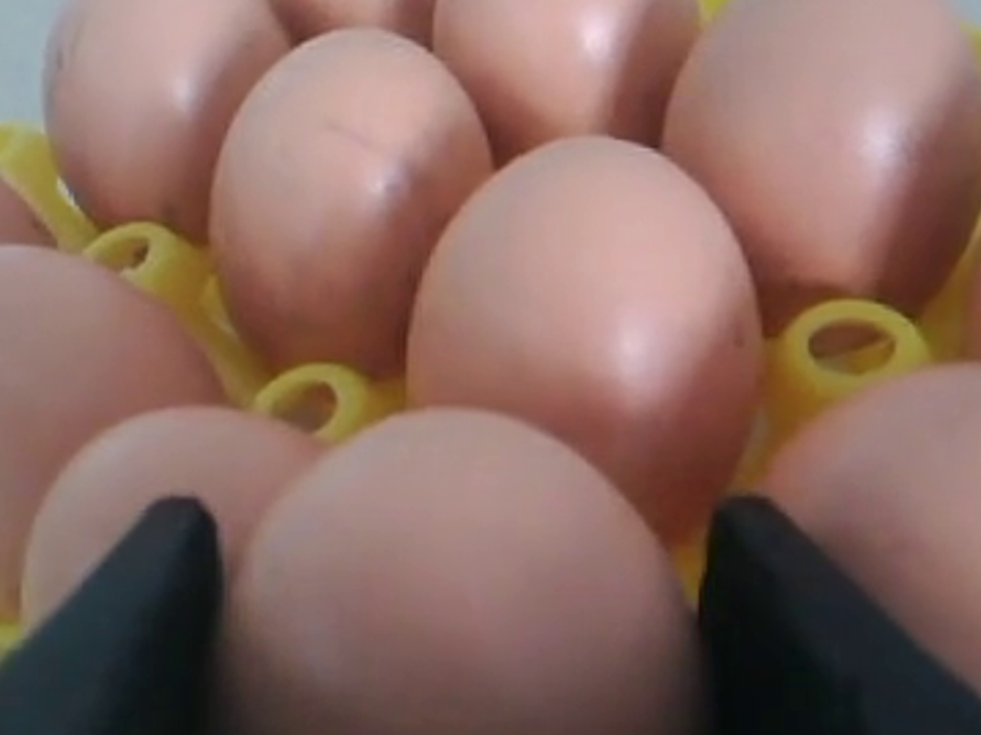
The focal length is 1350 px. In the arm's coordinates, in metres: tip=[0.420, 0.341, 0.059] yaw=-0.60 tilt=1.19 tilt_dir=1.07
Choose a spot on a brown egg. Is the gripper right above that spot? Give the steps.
Brown egg: pixel (456, 678)
Where the gripper would land: (467, 596)
Gap right in the image ≈ 0.004 m
Gap up in the image ≈ -0.020 m
Image right, in the arm's axes = (cos(yaw), sin(yaw)) = (cos(-0.60), sin(-0.60)) = (0.825, -0.565)
Image up, in the arm's axes = (-sin(yaw), cos(yaw)) = (0.565, 0.825)
Move = gap right × image right + gap up × image up = 0.004 × (0.825, -0.565) + (-0.020) × (0.565, 0.825) = (-0.008, -0.019) m
New position = tip + move = (0.420, 0.341) + (-0.008, -0.019) = (0.412, 0.322) m
Distance to move = √((-0.008)² + (-0.019)²) = 0.021 m
Lined up (within 0.02 m)? 0.021 ≥ 0.02, so no
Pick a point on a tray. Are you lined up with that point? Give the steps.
Tray: pixel (848, 355)
Where the gripper would land: (467, 596)
Gap right in the image ≈ 0.042 m
Gap up in the image ≈ 0.047 m
Image right, in the arm's axes = (cos(yaw), sin(yaw)) = (cos(-0.60), sin(-0.60)) = (0.825, -0.565)
Image up, in the arm's axes = (-sin(yaw), cos(yaw)) = (0.565, 0.825)
Move = gap right × image right + gap up × image up = 0.042 × (0.825, -0.565) + 0.047 × (0.565, 0.825) = (0.061, 0.015) m
New position = tip + move = (0.420, 0.341) + (0.061, 0.015) = (0.481, 0.356) m
Distance to move = √(0.061² + 0.015²) = 0.063 m
Lined up (within 0.02 m)? 0.063 ≥ 0.02, so no
